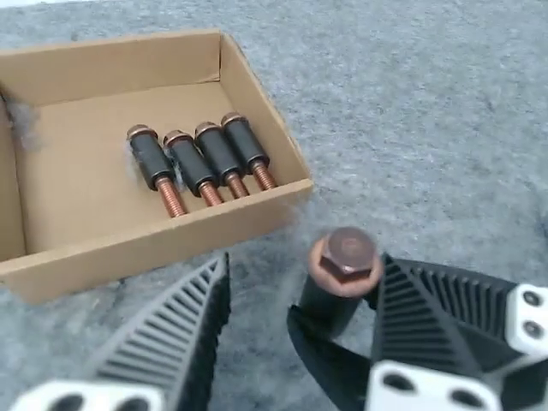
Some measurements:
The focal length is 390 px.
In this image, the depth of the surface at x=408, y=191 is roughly 26.3cm.
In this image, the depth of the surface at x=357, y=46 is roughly 35.9cm.
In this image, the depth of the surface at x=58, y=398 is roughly 7.0cm.
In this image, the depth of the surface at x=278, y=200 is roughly 20.2cm.
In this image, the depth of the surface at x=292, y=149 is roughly 22.2cm.
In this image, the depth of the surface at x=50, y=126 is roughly 25.3cm.
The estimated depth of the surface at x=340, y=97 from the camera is 31.3cm.
